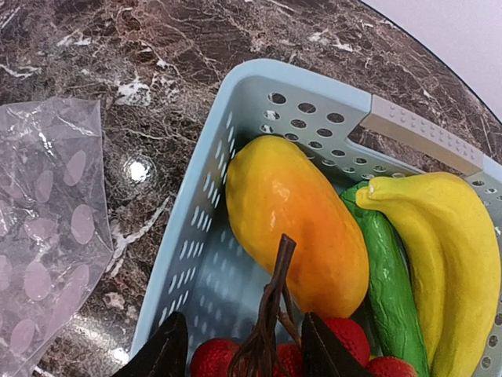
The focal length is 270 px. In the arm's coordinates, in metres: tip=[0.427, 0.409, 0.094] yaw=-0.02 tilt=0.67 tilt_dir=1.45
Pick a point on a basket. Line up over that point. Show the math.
Basket: pixel (205, 278)
Going straight down, the gripper lands at: (236, 294)
Offset right in the image ≈ -0.020 m
Offset up in the image ≈ 0.010 m
Image right, in the arm's axes = (cos(yaw), sin(yaw)) = (cos(-0.02), sin(-0.02)) = (1.000, -0.020)
Image up, in the arm's axes = (-sin(yaw), cos(yaw)) = (0.020, 1.000)
Move = offset right × image right + offset up × image up = -0.020 × (1.000, -0.020) + 0.010 × (0.020, 1.000) = (-0.020, 0.010) m
Goal = tip + move = (0.427, 0.409) + (-0.020, 0.010) = (0.407, 0.419) m
Distance to move = √((-0.020)² + 0.010²) = 0.022 m
Lined up to begin with (within 0.02 m)? 0.022 ≥ 0.02, so no
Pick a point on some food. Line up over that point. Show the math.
Food: pixel (391, 294)
Going straight down, the gripper lands at: (236, 294)
Offset right in the image ≈ 0.092 m
Offset up in the image ≈ -0.002 m
Image right, in the arm's axes = (cos(yaw), sin(yaw)) = (cos(-0.02), sin(-0.02)) = (1.000, -0.020)
Image up, in the arm's axes = (-sin(yaw), cos(yaw)) = (0.020, 1.000)
Move = offset right × image right + offset up × image up = 0.092 × (1.000, -0.020) + (-0.002) × (0.020, 1.000) = (0.092, -0.004) m
Goal = tip + move = (0.427, 0.409) + (0.092, -0.004) = (0.519, 0.405) m
Distance to move = √(0.092² + (-0.004)²) = 0.092 m
Lined up to begin with (within 0.02 m)? 0.092 ≥ 0.02, so no
